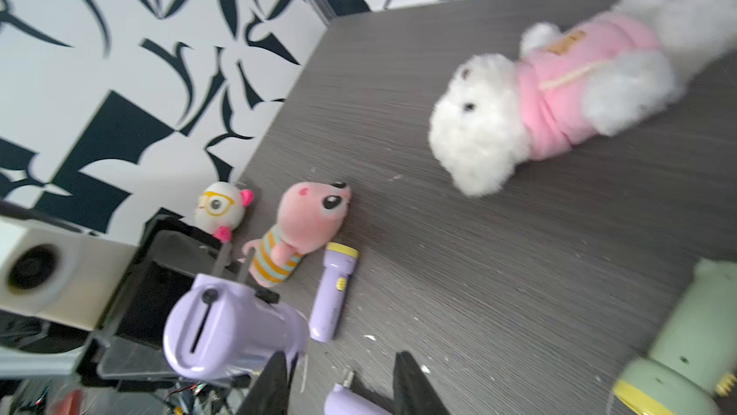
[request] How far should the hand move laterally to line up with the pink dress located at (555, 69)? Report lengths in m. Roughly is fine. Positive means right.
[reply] 0.19
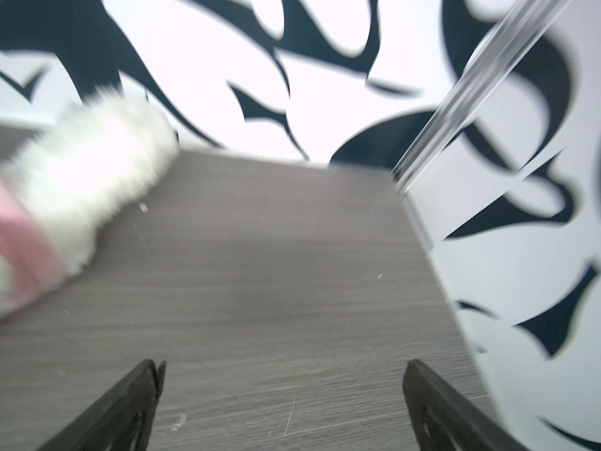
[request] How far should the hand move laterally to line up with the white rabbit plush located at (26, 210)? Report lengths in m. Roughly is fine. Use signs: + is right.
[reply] -0.18
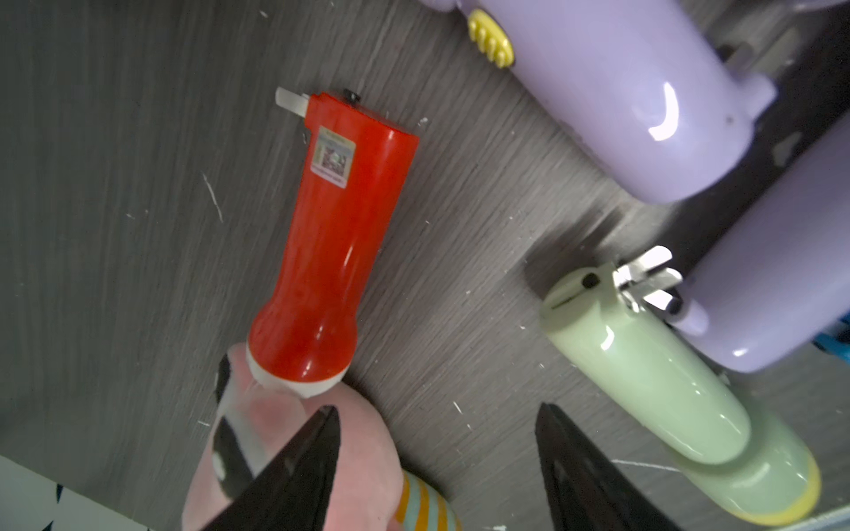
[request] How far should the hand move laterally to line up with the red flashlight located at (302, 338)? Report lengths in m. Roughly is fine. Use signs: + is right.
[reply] -0.05
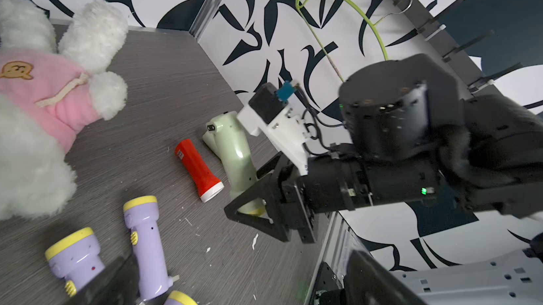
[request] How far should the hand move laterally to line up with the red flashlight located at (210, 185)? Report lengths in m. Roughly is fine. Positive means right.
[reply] -0.05
